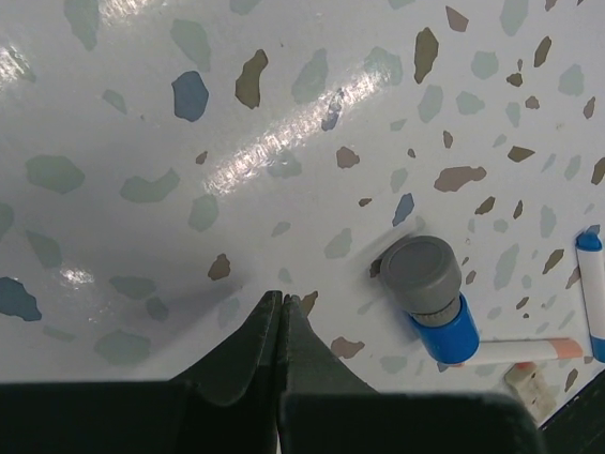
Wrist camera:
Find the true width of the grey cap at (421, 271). 3.2 cm
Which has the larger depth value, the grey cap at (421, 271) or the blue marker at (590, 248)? The blue marker
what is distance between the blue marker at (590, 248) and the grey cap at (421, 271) 14.4 cm
